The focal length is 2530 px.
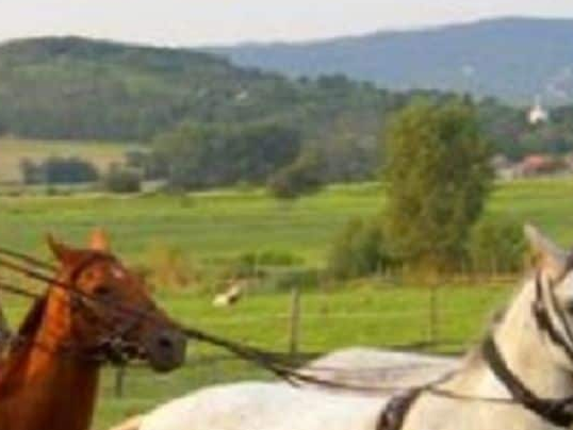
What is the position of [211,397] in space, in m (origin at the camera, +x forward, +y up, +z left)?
(10.09, -0.73, 0.30)

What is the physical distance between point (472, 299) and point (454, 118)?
26.9 metres

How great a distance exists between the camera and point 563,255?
882cm

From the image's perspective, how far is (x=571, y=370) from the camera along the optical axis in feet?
28.9

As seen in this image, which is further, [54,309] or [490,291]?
[490,291]

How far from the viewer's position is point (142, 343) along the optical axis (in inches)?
422

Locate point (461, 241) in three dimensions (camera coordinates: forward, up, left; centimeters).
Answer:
(7480, -77, -515)

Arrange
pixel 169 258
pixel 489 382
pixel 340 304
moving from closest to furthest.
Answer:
pixel 489 382
pixel 340 304
pixel 169 258

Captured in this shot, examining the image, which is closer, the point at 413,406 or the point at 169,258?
the point at 413,406

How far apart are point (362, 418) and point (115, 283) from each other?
1890 mm

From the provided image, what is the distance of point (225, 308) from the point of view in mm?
55473

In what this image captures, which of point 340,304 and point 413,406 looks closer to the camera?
point 413,406

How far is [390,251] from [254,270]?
448cm

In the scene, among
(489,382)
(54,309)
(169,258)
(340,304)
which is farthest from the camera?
(169,258)

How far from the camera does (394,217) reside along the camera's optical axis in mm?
74275

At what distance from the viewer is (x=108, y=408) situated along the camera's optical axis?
2812 centimetres

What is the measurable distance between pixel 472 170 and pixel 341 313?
26550mm

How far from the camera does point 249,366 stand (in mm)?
35533

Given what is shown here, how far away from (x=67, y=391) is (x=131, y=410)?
16720 millimetres

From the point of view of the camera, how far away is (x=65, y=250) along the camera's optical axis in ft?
36.5

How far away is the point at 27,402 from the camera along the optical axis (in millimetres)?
10908

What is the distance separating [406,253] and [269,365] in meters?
60.4

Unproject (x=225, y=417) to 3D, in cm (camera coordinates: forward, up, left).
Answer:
(992, -80, 24)
